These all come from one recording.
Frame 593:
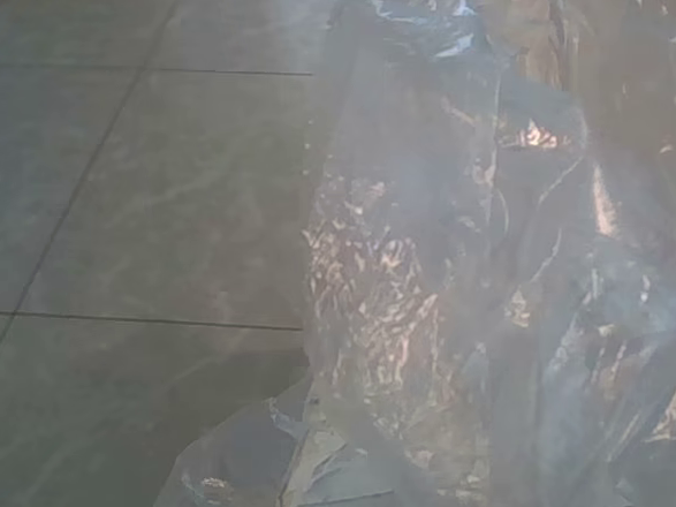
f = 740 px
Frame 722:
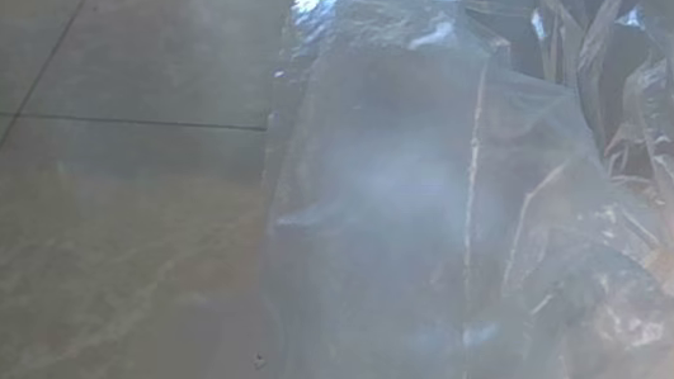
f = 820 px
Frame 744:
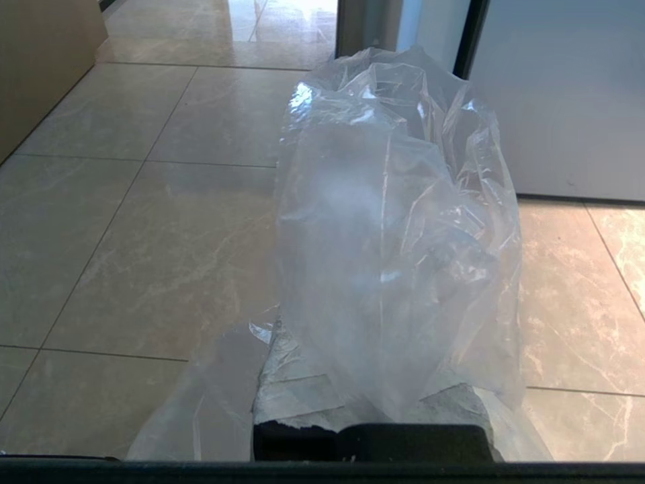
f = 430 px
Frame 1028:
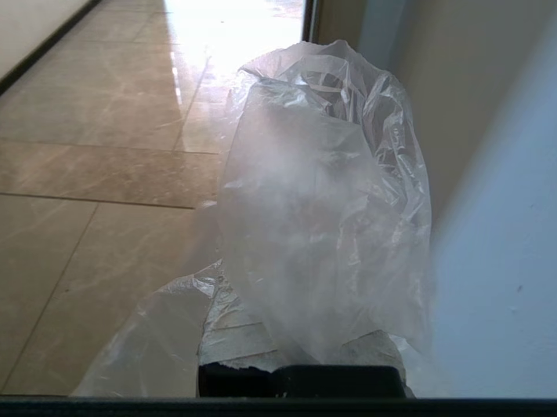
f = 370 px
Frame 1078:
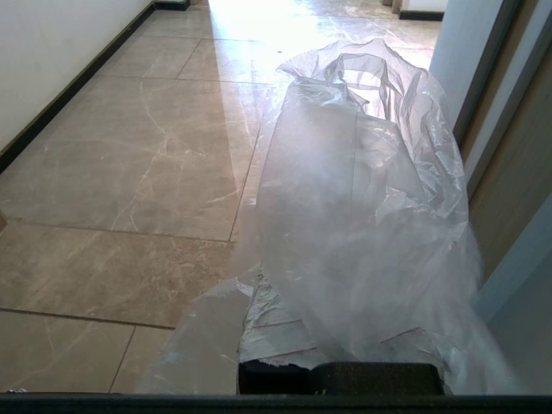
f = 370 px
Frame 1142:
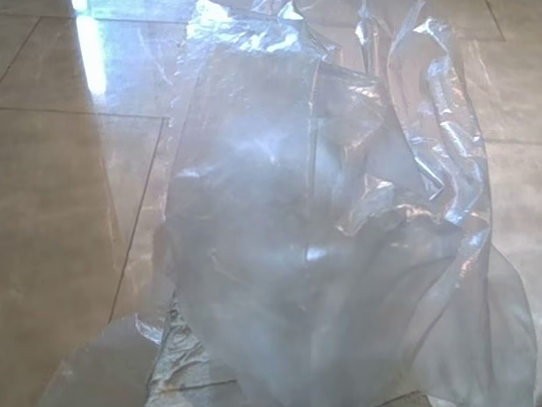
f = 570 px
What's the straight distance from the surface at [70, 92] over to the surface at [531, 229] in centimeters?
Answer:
98.1 cm
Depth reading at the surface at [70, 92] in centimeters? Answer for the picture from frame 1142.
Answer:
125.0 cm
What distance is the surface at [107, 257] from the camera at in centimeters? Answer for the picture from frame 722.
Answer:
103.3 cm
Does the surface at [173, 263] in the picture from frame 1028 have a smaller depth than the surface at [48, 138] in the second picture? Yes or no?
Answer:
yes
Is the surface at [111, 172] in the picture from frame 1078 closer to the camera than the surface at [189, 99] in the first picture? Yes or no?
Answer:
yes
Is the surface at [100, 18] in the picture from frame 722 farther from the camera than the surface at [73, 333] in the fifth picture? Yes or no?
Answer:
yes
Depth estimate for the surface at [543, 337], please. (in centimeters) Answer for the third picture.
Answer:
87.0 cm
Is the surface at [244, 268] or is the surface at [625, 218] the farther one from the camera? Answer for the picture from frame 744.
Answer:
the surface at [625, 218]
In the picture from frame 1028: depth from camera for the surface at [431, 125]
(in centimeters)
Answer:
50.2 cm
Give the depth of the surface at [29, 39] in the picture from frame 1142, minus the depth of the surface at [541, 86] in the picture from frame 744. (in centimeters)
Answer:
45.8 cm
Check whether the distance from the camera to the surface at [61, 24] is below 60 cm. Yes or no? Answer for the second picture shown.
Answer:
no
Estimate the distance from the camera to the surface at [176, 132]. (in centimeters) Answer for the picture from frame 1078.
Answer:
128.6 cm
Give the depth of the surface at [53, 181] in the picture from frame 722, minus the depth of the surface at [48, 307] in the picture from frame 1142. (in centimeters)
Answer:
28.2 cm
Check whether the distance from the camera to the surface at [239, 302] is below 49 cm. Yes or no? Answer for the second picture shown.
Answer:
no
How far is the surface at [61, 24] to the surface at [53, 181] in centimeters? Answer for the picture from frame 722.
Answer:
43.3 cm
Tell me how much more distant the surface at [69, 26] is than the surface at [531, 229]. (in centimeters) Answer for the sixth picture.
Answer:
39.1 cm
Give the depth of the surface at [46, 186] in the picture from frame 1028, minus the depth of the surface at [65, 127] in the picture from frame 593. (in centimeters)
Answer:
-24.8 cm
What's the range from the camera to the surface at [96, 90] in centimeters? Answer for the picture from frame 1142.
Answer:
126.2 cm
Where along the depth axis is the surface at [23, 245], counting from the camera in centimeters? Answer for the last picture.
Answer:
93.6 cm
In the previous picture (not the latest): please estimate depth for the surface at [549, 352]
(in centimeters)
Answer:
45.7 cm
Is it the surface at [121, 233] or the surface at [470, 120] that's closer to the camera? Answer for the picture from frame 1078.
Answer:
the surface at [470, 120]
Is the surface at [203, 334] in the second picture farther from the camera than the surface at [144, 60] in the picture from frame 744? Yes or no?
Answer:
no
